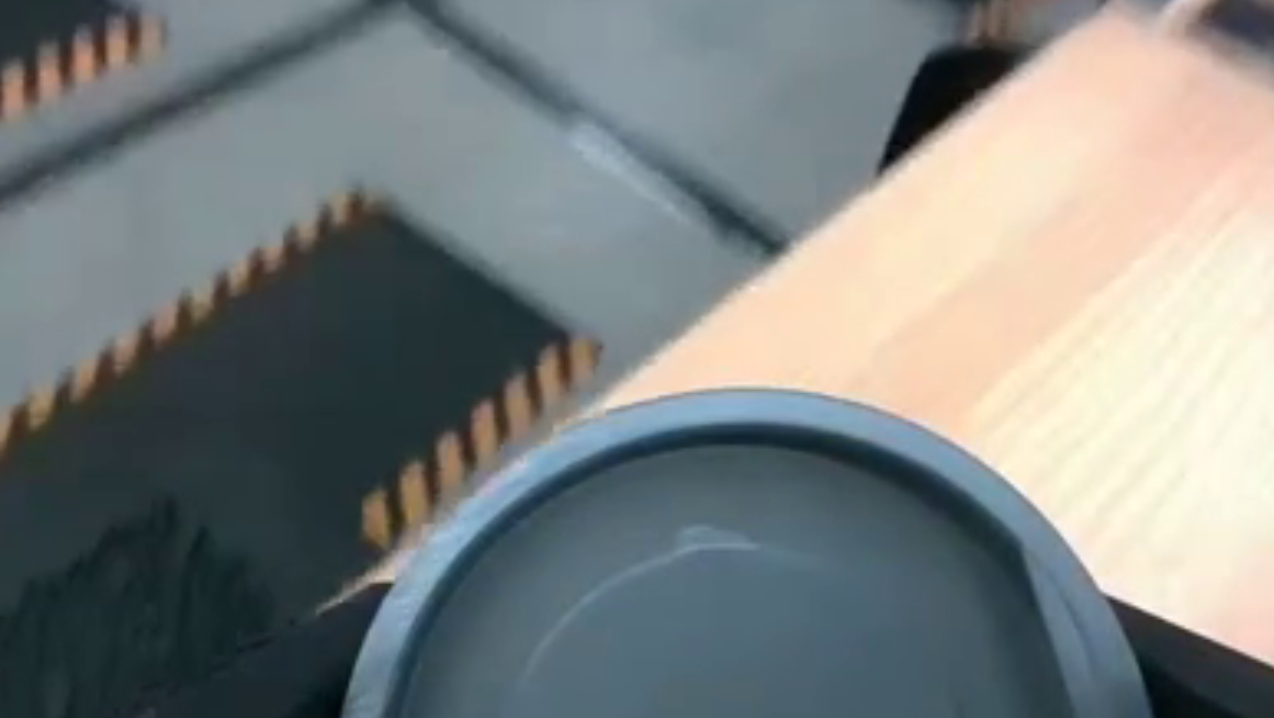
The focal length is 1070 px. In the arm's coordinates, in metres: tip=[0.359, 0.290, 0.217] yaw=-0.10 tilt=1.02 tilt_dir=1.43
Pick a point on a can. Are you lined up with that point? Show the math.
Can: pixel (758, 713)
Where the gripper would land if it went straight down: (714, 628)
Error right in the image: about 0.001 m
Error up in the image: about -0.017 m
Image right, in the arm's axes = (cos(yaw), sin(yaw)) = (cos(-0.10), sin(-0.10)) = (0.995, -0.100)
Image up, in the arm's axes = (-sin(yaw), cos(yaw)) = (0.100, 0.995)
Move = error right * image right + error up * image up = 0.001 * (0.995, -0.100) + (-0.017) * (0.100, 0.995) = (-0.001, -0.017) m
New position = tip + move = (0.359, 0.290) + (-0.001, -0.017) = (0.358, 0.273) m
Distance to move = sqrt((-0.001)^2 + (-0.017)^2) = 0.017 m
Lined up (within 0.02 m)? 0.017 < 0.02, so yes
